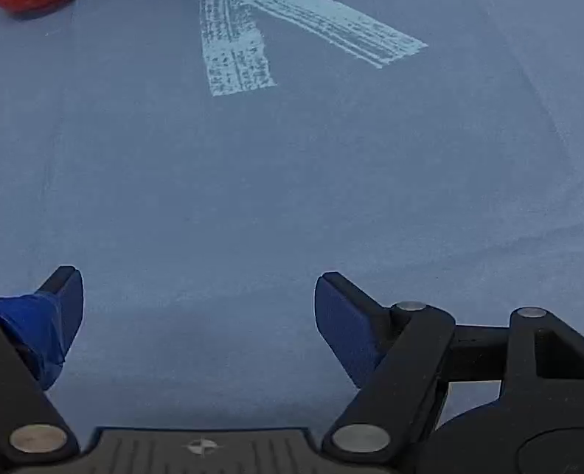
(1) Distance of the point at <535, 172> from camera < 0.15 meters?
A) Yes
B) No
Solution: B
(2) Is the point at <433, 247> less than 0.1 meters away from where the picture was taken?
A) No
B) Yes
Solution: A
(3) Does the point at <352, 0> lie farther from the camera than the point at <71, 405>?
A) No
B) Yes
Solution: B
